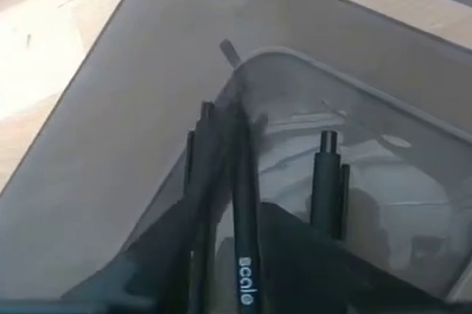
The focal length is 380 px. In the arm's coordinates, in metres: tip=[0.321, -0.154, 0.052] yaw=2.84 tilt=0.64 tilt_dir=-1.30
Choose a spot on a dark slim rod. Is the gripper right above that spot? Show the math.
Dark slim rod: pixel (244, 167)
Where the gripper would land: (271, 214)
Offset right in the picture ≈ -0.009 m
Offset up in the picture ≈ 0.020 m
Picture right, in the arm's axes = (cos(yaw), sin(yaw)) = (cos(2.84), sin(2.84)) = (-0.955, 0.297)
Picture up, in the arm's axes = (-sin(yaw), cos(yaw)) = (-0.297, -0.955)
Move = offset right * picture right + offset up * picture up = -0.009 * (-0.955, 0.297) + 0.020 * (-0.297, -0.955) = (0.003, -0.022) m
Target = tip + move = (0.321, -0.154) + (0.003, -0.022) = (0.324, -0.176) m
Length of the move = sqrt(0.003^2 + (-0.022)^2) = 0.022 m
Lined up (within 0.02 m)? 0.022 >= 0.02, so no
